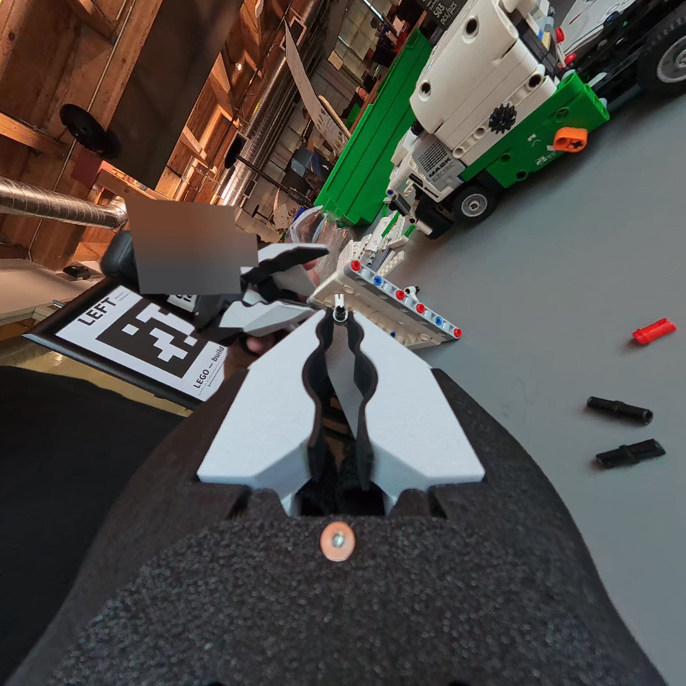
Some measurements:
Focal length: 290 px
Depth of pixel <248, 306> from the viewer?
Around 23.7 cm

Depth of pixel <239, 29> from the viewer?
Around 484.8 cm

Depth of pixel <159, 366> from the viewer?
Around 52.6 cm

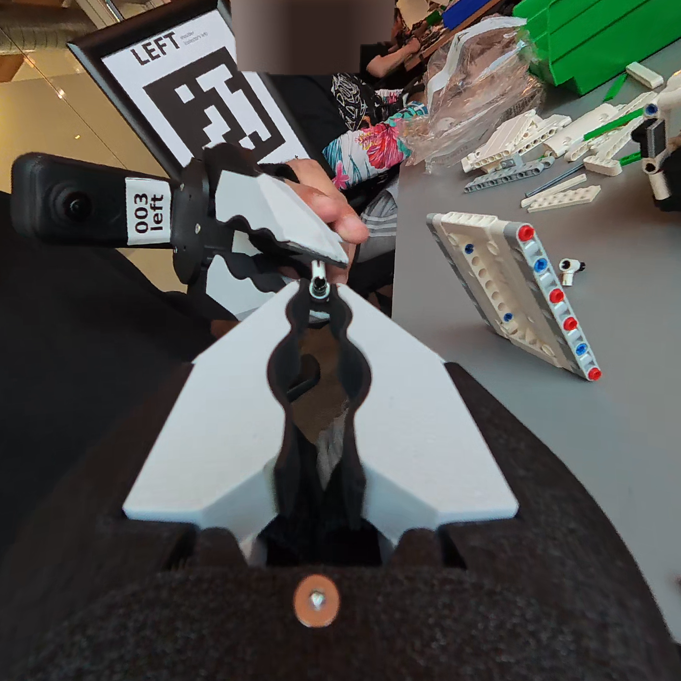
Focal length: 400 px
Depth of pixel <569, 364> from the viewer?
Around 19.1 cm

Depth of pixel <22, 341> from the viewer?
Around 24.1 cm

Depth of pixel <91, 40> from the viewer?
Around 44.5 cm

